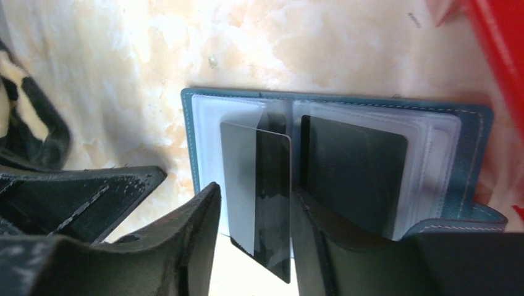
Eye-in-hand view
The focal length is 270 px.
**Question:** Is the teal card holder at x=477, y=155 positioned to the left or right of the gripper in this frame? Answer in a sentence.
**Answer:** Compared with the jaws, the teal card holder at x=477, y=155 is off to the right.

